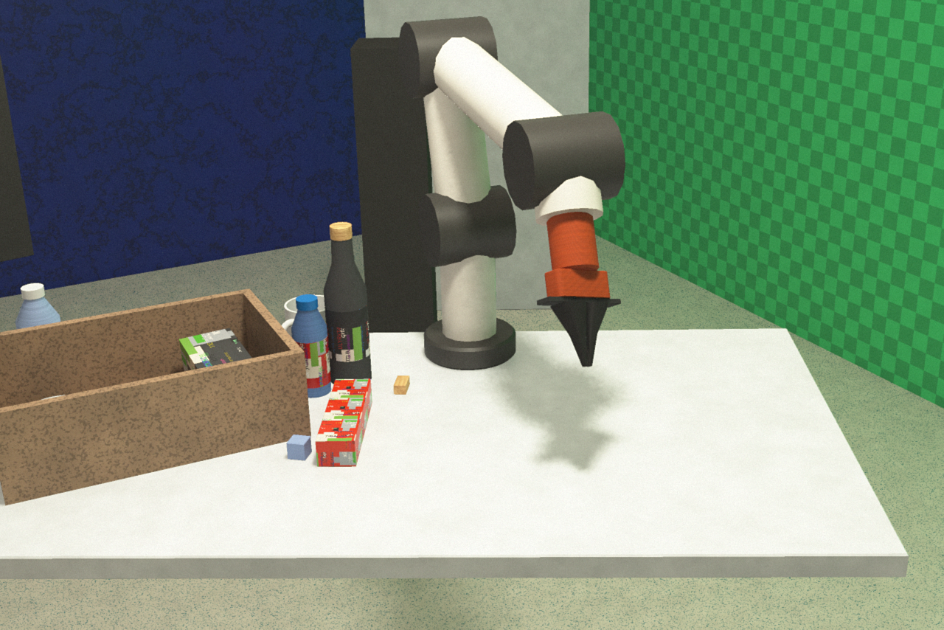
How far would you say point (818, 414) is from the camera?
1.611m

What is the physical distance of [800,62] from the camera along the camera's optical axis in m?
3.980

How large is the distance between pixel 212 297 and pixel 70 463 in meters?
0.359

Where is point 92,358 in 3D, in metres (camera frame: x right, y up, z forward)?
(-0.526, -0.060, 1.685)

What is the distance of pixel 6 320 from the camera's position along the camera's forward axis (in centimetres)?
458.1

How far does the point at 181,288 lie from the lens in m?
4.860

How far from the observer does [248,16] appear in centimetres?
489.2

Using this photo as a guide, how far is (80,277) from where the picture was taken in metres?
4.927

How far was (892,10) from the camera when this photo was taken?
3.590 metres

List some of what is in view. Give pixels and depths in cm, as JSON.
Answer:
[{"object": "block", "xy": [299, 447], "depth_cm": 152.1}, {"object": "box", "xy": [344, 423], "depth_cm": 153.8}]

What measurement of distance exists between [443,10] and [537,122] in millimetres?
2866

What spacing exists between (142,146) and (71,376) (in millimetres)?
3365

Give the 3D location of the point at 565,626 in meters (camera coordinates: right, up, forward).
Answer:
(0.211, -0.705, 2.748)

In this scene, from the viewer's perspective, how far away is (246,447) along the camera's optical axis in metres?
1.555

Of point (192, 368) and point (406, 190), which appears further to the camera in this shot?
point (406, 190)

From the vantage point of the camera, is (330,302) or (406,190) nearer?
(330,302)

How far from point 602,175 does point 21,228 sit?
0.974 metres

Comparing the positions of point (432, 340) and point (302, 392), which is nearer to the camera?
point (302, 392)
